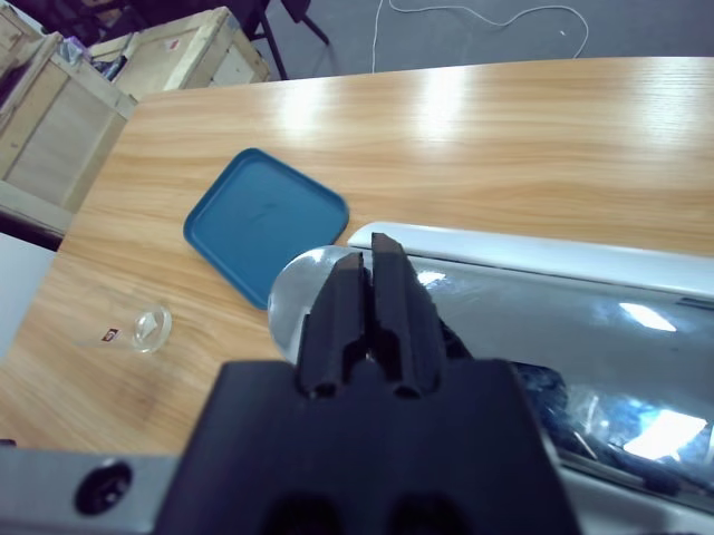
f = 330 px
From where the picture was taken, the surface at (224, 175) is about 49.7 centimeters away.
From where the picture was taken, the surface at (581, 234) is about 30.0 centimeters away.
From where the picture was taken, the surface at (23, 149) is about 72.3 centimeters away.
